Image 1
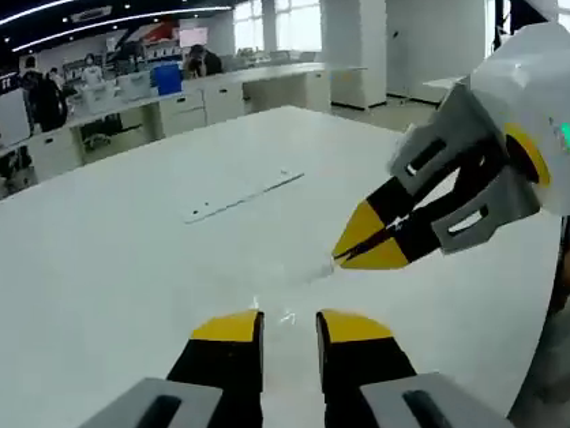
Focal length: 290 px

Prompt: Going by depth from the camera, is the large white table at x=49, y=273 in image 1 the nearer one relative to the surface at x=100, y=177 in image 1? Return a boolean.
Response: true

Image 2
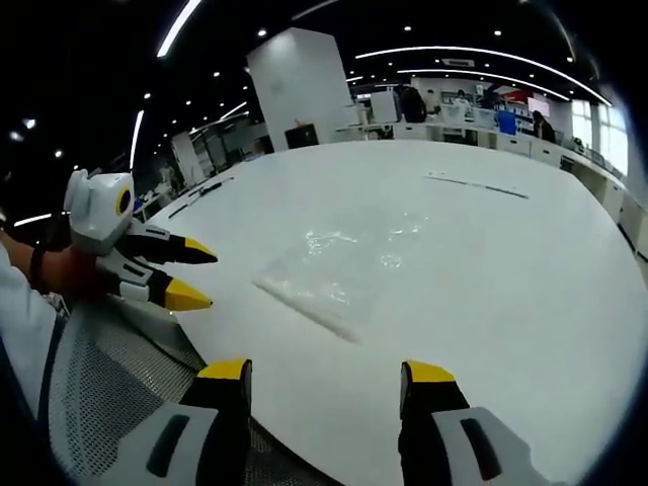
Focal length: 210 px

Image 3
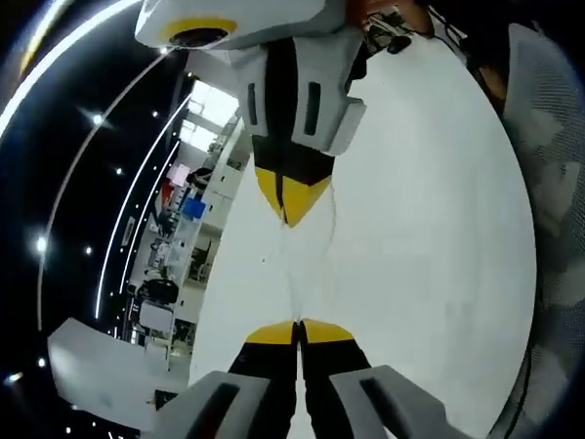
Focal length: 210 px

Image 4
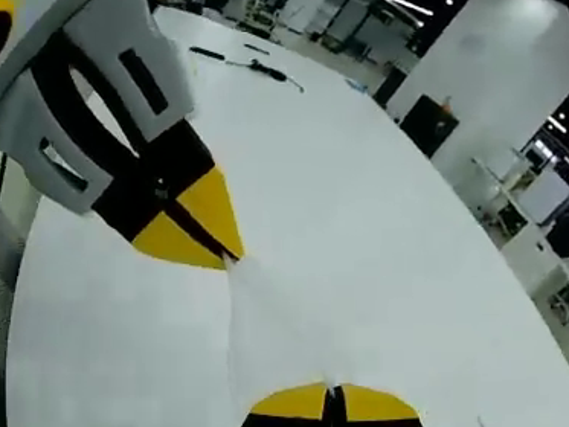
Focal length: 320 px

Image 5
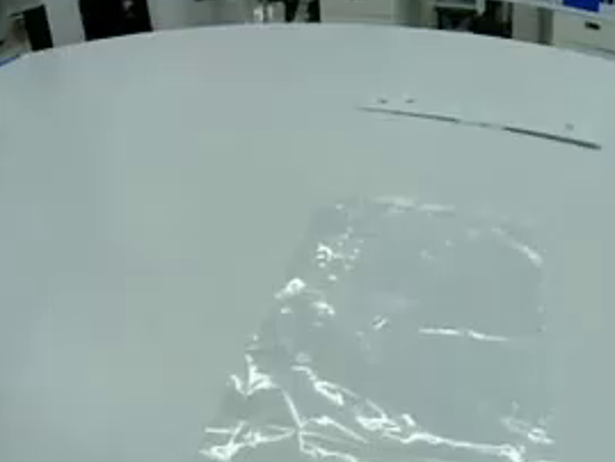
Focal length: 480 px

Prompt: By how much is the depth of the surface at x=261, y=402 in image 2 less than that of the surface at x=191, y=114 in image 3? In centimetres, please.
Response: 449.8 cm

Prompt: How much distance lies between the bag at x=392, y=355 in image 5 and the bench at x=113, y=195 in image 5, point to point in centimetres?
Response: 31.2 cm

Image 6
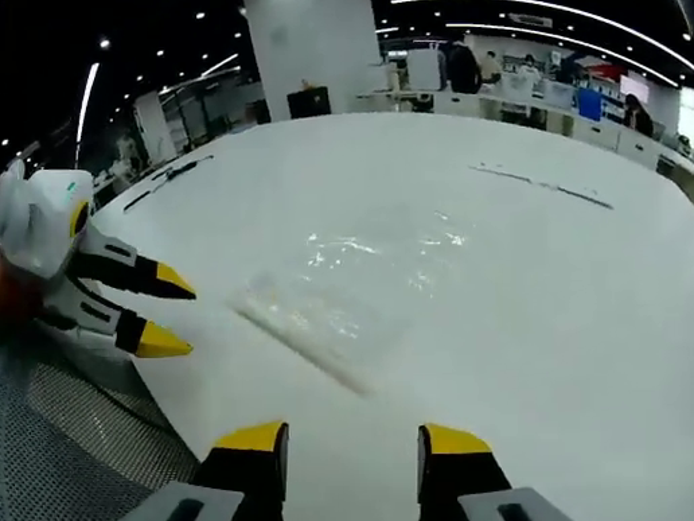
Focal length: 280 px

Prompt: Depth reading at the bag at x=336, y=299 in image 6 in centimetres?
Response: 26.1 cm

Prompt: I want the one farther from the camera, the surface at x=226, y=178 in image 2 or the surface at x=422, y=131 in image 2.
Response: the surface at x=422, y=131 in image 2

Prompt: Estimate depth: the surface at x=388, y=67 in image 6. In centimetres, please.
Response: 194.4 cm

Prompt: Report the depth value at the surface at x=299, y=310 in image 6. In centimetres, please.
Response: 25.6 cm

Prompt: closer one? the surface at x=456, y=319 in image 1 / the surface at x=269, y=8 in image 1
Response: the surface at x=456, y=319 in image 1

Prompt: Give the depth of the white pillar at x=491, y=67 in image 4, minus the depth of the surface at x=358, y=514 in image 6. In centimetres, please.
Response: 182.7 cm

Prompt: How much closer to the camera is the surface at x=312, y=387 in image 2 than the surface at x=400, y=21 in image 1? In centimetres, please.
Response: 338.6 cm

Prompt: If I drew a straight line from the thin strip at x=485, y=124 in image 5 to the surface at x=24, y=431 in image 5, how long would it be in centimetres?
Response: 54.2 cm

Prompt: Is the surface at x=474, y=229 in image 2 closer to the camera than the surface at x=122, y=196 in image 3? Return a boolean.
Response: true

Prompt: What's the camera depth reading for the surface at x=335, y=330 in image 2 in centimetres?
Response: 20.7 cm

